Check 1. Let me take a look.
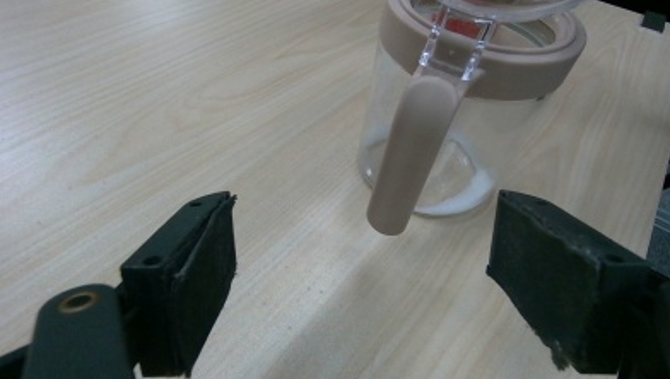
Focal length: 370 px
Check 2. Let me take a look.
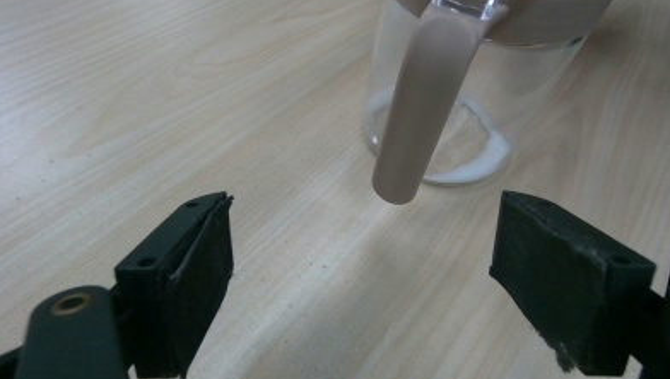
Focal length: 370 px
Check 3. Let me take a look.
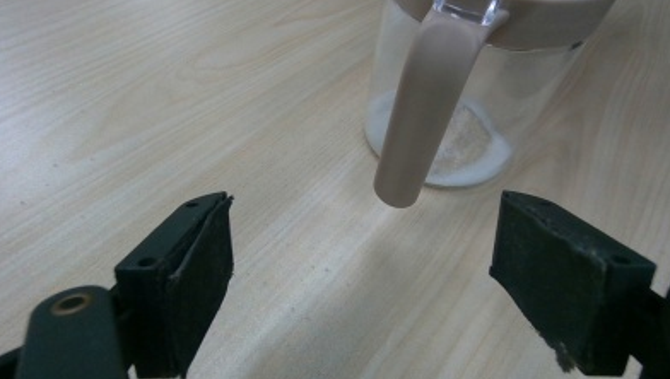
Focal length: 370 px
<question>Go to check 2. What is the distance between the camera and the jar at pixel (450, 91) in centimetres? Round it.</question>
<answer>11</answer>
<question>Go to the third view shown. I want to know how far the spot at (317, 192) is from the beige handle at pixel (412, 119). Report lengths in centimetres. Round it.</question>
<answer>7</answer>
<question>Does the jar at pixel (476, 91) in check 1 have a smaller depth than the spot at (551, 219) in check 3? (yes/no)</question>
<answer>No</answer>
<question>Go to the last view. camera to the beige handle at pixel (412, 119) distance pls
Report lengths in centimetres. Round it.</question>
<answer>11</answer>
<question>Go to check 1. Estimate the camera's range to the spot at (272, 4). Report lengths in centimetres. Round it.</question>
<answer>34</answer>
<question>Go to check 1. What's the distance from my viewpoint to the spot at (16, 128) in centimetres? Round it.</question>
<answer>21</answer>
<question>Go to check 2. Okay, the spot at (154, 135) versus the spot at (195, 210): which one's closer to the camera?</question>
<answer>spot at (195, 210)</answer>
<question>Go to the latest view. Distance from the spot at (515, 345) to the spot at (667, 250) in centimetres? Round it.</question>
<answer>9</answer>
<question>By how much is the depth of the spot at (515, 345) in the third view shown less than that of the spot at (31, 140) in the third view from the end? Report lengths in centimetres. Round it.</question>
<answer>6</answer>
